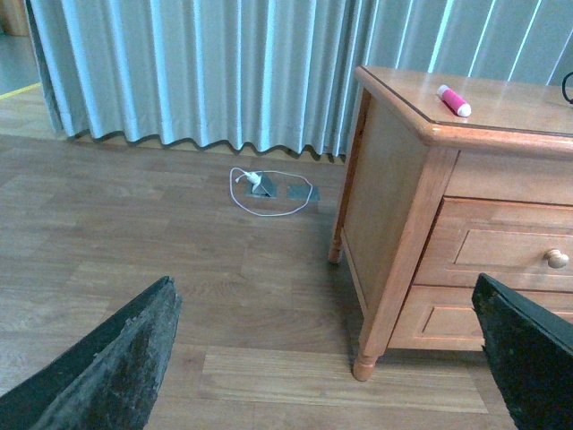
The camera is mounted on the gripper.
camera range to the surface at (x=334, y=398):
656 millimetres
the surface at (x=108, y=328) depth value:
74 millimetres
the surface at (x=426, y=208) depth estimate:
462 millimetres
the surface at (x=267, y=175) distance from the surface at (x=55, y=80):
912 millimetres
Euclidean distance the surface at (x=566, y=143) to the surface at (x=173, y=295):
485 millimetres
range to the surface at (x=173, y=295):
97 millimetres
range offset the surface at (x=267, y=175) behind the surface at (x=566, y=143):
1048 millimetres
